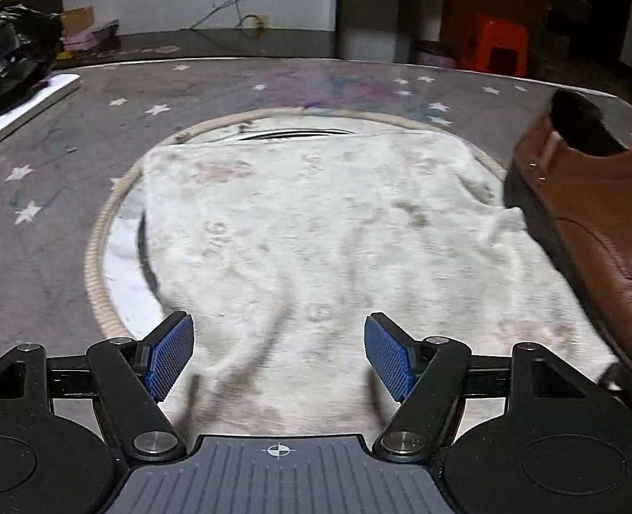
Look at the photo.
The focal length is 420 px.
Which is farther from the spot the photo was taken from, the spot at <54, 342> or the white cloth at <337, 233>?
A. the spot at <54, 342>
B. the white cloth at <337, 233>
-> B. the white cloth at <337, 233>
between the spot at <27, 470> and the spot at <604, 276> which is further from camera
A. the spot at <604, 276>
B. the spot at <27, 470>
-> A. the spot at <604, 276>
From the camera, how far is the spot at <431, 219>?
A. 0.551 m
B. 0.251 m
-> B. 0.251 m
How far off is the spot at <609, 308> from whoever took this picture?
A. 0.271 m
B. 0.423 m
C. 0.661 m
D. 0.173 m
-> D. 0.173 m
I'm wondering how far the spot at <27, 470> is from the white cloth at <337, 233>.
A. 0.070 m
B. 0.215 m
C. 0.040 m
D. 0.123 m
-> B. 0.215 m
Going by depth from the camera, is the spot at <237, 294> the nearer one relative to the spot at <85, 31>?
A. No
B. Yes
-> B. Yes
